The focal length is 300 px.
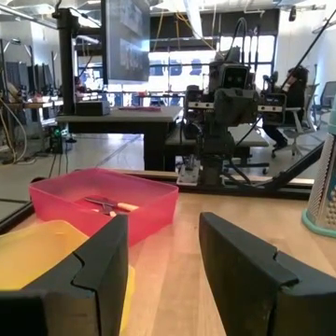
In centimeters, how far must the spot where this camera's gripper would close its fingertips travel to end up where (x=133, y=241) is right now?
41.7

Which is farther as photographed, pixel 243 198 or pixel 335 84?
pixel 335 84

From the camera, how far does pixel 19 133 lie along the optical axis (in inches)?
183.39

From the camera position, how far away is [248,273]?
0.235ft

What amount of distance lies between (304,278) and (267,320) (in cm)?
1.2

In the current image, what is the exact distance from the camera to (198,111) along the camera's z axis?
0.584 m

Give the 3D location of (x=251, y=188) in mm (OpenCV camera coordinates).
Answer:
(194, 48, 741)

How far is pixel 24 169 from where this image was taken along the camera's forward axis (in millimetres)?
3994

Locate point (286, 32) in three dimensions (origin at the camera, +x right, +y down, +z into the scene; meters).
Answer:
(1.883, -2.177, 5.120)

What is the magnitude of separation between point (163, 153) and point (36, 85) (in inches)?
173.91

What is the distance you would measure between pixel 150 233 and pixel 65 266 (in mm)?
491

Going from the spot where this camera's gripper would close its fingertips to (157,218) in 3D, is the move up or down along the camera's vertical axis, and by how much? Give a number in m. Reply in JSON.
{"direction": "down", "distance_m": 0.073}

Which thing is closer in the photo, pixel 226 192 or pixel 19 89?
pixel 226 192

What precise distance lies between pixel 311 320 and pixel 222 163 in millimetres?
706

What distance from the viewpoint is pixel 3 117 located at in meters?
4.417

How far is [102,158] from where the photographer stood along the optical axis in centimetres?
384.1

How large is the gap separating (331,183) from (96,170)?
0.499m

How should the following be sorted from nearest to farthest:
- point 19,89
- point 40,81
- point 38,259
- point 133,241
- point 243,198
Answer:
point 38,259
point 133,241
point 243,198
point 19,89
point 40,81

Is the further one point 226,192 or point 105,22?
point 105,22

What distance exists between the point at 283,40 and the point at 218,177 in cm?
515.9

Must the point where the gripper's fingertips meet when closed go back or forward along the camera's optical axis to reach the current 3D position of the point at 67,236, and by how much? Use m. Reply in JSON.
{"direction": "forward", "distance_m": 0.306}

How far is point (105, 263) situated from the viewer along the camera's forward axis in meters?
0.067

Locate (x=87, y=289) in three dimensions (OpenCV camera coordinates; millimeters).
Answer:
(-15, 23, 56)

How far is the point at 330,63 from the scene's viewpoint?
16.758 ft

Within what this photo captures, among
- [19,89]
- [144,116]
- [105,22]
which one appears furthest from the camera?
[19,89]

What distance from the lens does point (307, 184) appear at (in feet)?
2.536

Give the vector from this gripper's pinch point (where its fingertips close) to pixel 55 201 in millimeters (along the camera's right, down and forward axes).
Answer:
(-207, 43, 433)
